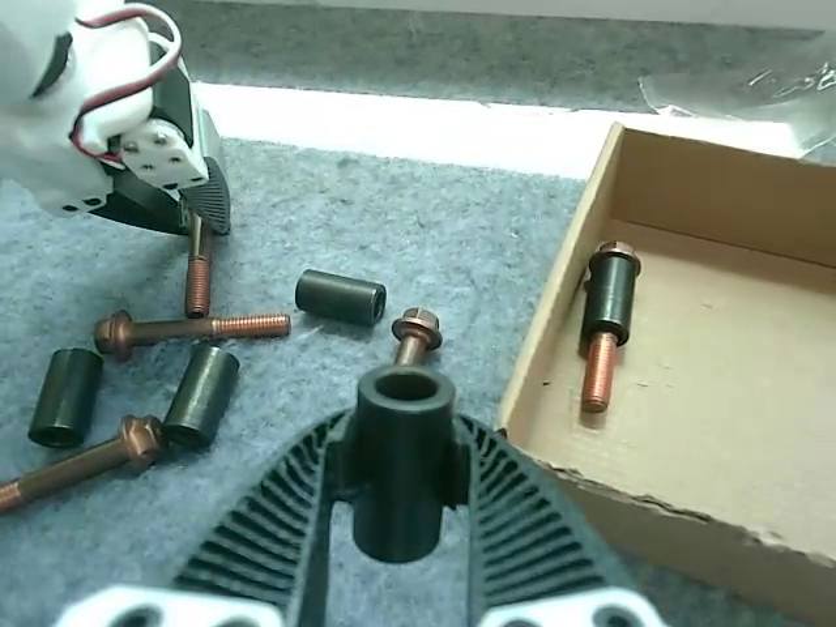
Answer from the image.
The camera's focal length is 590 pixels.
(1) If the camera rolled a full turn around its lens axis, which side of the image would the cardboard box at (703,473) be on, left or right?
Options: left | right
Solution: right
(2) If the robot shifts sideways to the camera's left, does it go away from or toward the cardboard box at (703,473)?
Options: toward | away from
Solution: away from
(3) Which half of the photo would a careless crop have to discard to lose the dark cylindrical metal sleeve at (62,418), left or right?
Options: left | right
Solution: left
